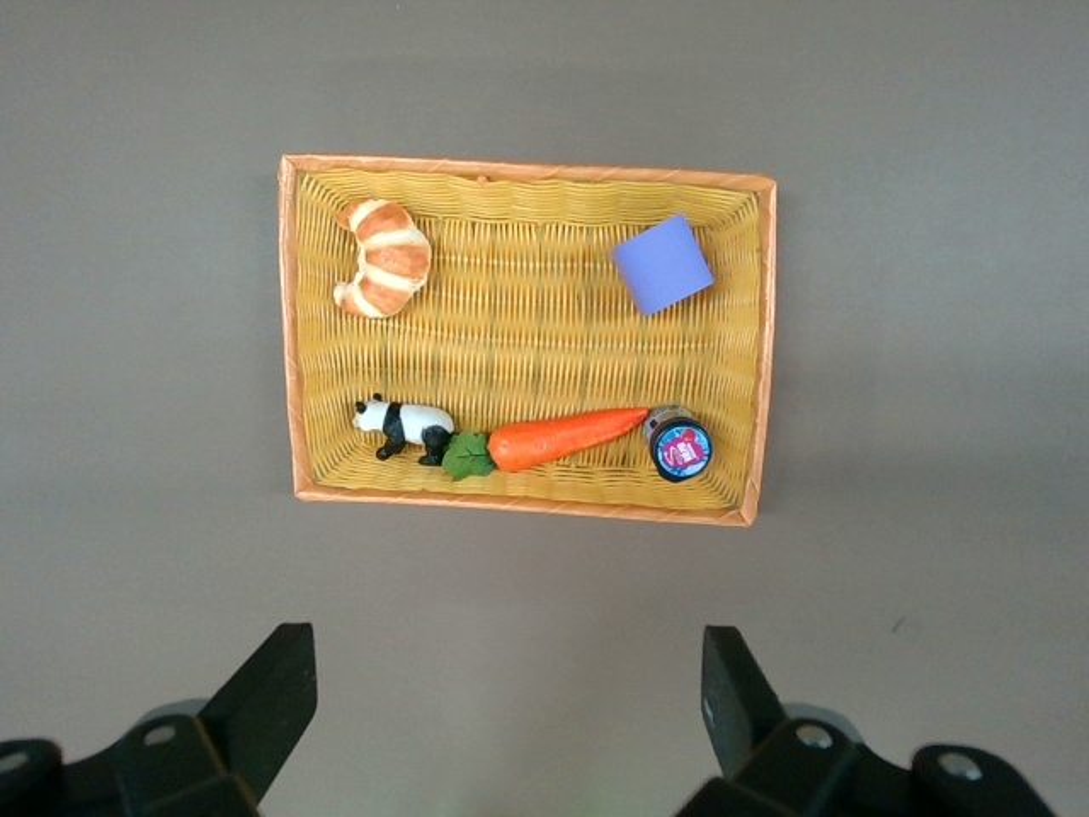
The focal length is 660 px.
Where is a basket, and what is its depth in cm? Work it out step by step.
Position in the image: (523, 327)
Edges: (284, 329), (771, 350)
Apparent size = sqrt((771 - 284)^2 + (350 - 329)^2) = 487 px
Physical size: about 39.8 cm
Distance from the camera = focal length * physical size / apparent size = 660 * 39.8 / 487 = 53.9 cm
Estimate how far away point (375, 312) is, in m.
0.56
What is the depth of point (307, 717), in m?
0.15
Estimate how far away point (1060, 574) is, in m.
0.61
